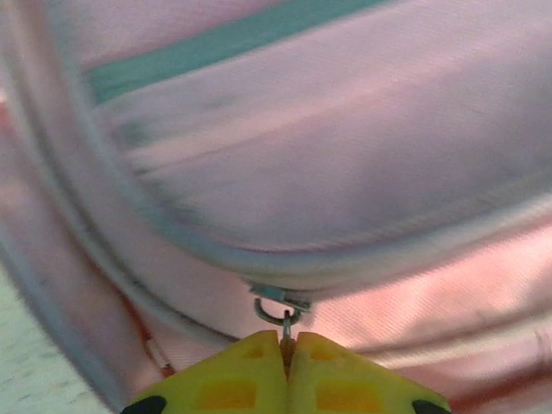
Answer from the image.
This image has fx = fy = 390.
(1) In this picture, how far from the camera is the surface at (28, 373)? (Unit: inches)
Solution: 6.6 inches
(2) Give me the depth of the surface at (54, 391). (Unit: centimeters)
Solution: 16.8 centimeters
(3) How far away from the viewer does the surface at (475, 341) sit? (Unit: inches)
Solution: 5.5 inches
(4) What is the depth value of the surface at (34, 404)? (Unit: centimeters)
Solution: 16.6 centimeters
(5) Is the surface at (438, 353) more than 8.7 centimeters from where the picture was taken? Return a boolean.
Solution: true
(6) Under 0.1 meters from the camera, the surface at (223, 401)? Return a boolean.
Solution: true
